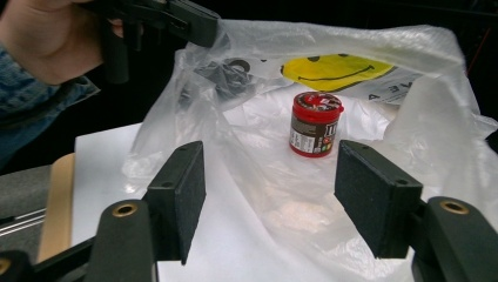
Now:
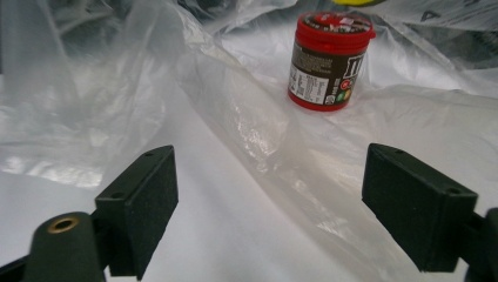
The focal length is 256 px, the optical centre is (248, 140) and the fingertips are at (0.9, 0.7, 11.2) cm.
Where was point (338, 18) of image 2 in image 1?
[319, 98]
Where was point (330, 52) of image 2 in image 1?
[314, 122]
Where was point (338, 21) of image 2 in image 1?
[319, 101]
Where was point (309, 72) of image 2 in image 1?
[302, 133]
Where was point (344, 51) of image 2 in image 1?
[323, 121]
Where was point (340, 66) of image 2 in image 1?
[321, 130]
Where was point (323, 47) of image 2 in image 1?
[309, 119]
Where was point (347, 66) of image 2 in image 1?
[326, 129]
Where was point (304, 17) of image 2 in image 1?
[298, 97]
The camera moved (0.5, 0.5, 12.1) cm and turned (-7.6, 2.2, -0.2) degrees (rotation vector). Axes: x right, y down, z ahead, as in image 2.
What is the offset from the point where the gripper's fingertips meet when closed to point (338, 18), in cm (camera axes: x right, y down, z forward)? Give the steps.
In image 1: (319, 98)
Lens distortion: small
With the camera's turn undone = (319, 98) rotated by (7.6, -2.2, 0.2) degrees = (311, 63)
Disparity in y = 63 − 18 = 45 px
Pixels from centre = 63 − 140 = -77 px
Depth = (focal length × move down − pixels from centre × move ahead) / disparity = (256 × 0.5 − (-77) × 12.1) / 45 = (128 − (-931.7)) / 45 = 1059.7 / 45 = 23.5 cm
Right of the camera ≈ 8.4 cm
Down from the camera ≈ -11.4 cm
Offset = (right, down, depth) − fingertips = (8.4, -11.4, 23.5) − (0.9, 0.7, 11.2) = (7.5, -12.1, 12.3) cm
Would closing now pinch that exact spot? no
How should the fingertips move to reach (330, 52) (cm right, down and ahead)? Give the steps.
In image 1: (314, 122)
Lens distortion: small
With the camera's turn undone = (314, 122) rotated by (7.6, -2.2, 0.2) degrees = (305, 88)
Disparity in y = 88 − 52 = 36 px
Pixels from centre = 88 − 140 = -52 px
Depth = (focal length × move down − pixels from centre × move ahead) / disparity = (256 × 0.5 − (-52) × 12.1) / 36 = (128 − (-629.2)) / 36 = 757.2 / 36 = 21.0 cm
Right of the camera = (x − centre x) × depth / focal length = (330 − 248) × 21.0 / 256 = 6.7 cm
Down from the camera = (y − centre y) × depth / focal length = (52 − 140) × 21.0 / 256 = -7.2 cm
Offset = (right, down, depth) − fingertips = (6.7, -7.2, 21.0) − (0.9, 0.7, 11.2) = (5.8, -7.9, 9.8) cm
Would closing now pinch that exact spot? no
